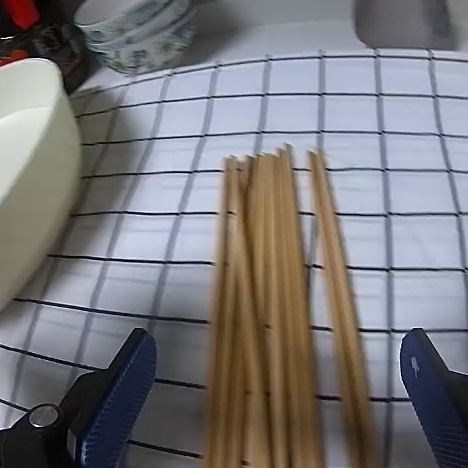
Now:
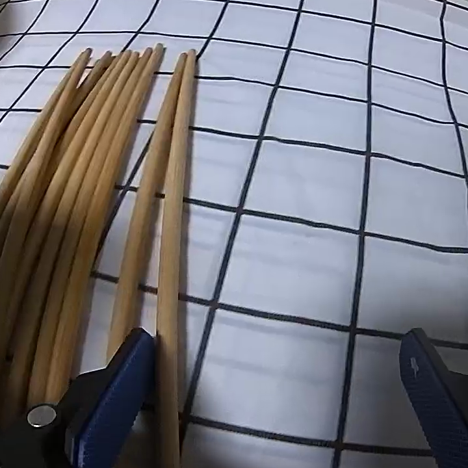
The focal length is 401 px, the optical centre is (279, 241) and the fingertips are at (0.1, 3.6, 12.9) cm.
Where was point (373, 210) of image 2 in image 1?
out of view
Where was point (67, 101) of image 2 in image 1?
[239, 203]
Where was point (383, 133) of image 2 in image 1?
[464, 195]
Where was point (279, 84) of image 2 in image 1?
[386, 167]
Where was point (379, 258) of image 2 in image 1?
out of view
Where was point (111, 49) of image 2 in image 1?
[247, 152]
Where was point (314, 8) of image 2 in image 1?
[390, 90]
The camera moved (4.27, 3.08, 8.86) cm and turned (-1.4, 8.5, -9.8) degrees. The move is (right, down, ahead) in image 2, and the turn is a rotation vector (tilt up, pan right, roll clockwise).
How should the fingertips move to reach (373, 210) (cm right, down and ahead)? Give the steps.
Match in image 1: out of view, so can't triangulate
Depth ≈ 15.4 cm
Right of the camera = (x − centre x) × depth / focal length = (373 − 279) × 15.4 / 401 = 3.6 cm
Down from the camera = (y − centre y) × depth / focal length = (210 − 241) × 15.4 / 401 = -1.2 cm
From the fingertips = (right, down, depth) − fingertips = (3.6, -1.2, 15.4) − (0.1, 3.6, 12.9) = (3.5, -4.8, 2.5) cm
Between the fingers? no
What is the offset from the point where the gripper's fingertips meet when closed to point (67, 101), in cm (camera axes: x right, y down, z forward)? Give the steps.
Match in image 1: (239, 203)
Lens distortion: too large to triangulate
Depth ≈ 16.8 cm
Right of the camera ≈ -10.4 cm
Down from the camera ≈ -6.9 cm
From the fingertips = (right, down, depth) − fingertips = (-10.4, -6.9, 16.8) − (0.1, 3.6, 12.9) = (-10.5, -10.5, 3.9) cm
Between the fingers? no
